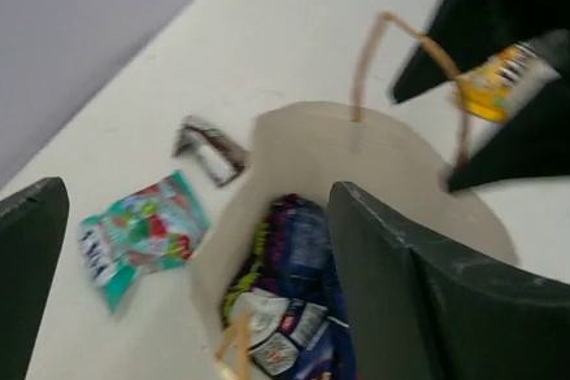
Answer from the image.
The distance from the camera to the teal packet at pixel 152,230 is 23.1 inches.
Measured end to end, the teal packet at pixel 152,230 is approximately 5.8 inches.
